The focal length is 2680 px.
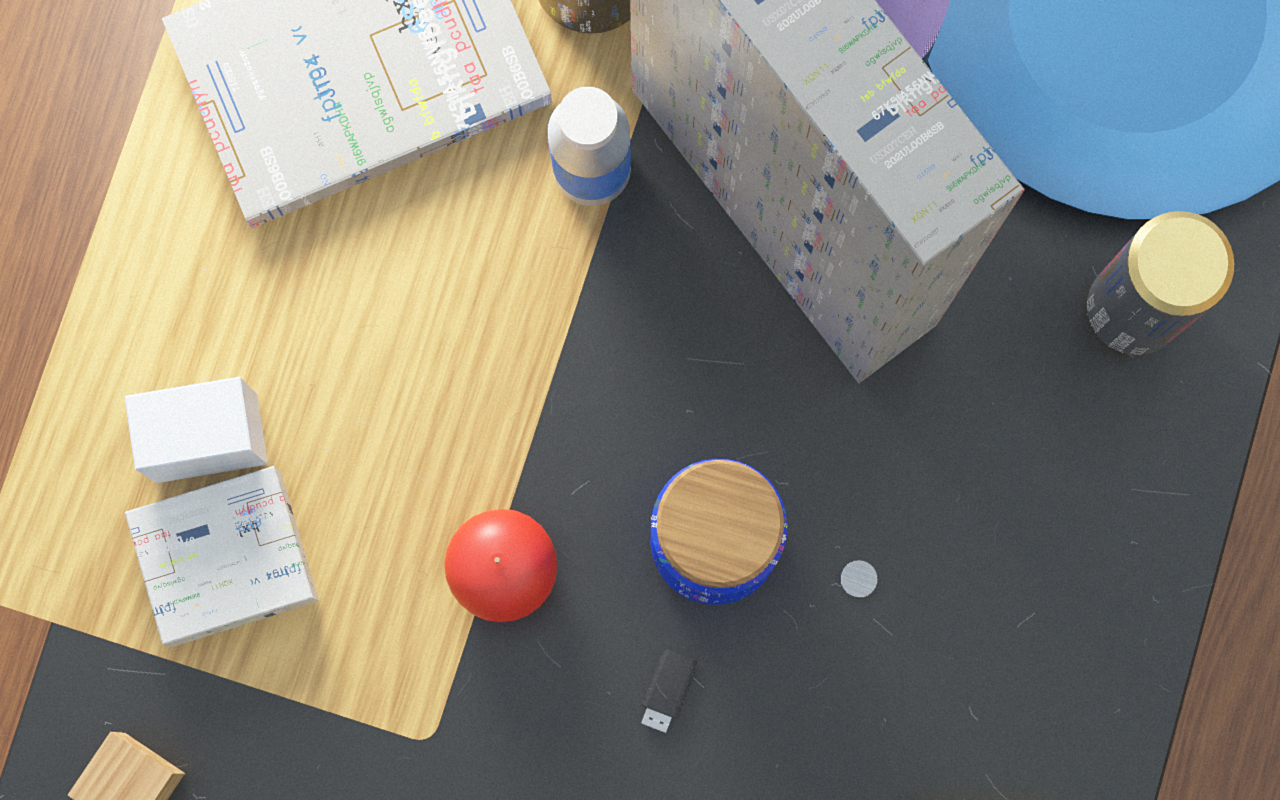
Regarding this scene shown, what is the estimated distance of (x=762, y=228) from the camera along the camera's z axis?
1.408 metres

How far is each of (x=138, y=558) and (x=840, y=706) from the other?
0.382m

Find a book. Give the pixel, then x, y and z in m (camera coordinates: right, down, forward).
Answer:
(347, 87), at (-0.160, -0.171, 1.464)

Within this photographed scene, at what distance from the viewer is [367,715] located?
1437 millimetres

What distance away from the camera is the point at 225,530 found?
142.2cm

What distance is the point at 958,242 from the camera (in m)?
1.138

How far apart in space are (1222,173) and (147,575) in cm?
61.9

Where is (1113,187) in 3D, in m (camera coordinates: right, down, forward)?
(0.258, -0.116, 1.461)

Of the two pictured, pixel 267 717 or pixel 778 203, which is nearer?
pixel 778 203

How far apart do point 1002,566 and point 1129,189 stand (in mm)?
217

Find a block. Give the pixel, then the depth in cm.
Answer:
(126, 773), 139.5 cm

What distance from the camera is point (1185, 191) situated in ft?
4.787

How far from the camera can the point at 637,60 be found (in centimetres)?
140.8

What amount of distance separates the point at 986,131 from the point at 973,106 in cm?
1.6

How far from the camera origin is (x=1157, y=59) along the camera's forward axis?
1.484 meters

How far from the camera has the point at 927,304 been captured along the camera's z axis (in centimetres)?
130.9

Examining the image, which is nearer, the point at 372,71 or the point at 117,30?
the point at 372,71

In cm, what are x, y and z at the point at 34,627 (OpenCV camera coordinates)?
(-47.9, 18.0, 212.1)

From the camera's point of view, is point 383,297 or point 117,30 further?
point 117,30
